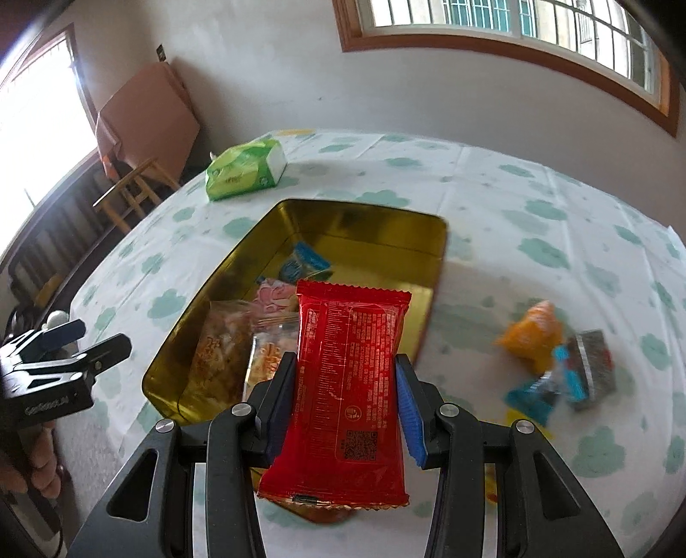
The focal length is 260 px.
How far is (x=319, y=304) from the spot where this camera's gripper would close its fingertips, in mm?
32

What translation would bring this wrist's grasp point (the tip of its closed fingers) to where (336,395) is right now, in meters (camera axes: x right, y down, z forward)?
(-0.004, 0.007, -0.024)

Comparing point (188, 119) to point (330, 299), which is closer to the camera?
point (330, 299)

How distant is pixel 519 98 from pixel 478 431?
45.61 inches

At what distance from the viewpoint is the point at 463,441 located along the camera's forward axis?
6.0 centimetres

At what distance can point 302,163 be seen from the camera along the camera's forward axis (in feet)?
1.466

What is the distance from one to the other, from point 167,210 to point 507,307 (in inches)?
23.95

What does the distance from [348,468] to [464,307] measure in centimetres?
16.8

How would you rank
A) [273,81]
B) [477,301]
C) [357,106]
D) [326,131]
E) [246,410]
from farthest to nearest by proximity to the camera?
[273,81], [357,106], [326,131], [477,301], [246,410]

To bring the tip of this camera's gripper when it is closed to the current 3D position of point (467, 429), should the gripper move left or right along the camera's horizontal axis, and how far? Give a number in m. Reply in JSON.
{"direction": "right", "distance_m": 0.036}

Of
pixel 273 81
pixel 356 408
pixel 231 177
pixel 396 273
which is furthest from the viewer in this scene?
pixel 273 81

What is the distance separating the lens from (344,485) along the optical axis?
0.272 feet

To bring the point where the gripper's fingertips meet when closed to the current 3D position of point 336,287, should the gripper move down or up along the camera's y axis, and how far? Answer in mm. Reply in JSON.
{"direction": "up", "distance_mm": 38}

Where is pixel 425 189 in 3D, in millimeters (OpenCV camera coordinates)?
(112, -138, 331)

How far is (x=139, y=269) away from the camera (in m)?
0.339

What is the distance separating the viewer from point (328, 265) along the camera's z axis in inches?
10.03

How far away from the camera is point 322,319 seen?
0.125 m

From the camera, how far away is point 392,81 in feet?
2.885

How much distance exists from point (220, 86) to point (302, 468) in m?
2.141

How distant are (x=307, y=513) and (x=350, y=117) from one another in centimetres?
143.0

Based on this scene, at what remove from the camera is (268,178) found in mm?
390

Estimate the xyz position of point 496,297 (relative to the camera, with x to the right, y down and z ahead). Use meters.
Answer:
(0.137, 0.006, 0.210)

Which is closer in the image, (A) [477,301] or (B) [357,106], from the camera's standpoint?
(A) [477,301]

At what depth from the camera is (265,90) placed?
121.6 centimetres

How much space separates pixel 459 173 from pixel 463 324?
0.268 metres

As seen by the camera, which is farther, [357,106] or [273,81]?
[273,81]

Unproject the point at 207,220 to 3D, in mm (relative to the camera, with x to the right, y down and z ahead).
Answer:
(-221, -113, 378)
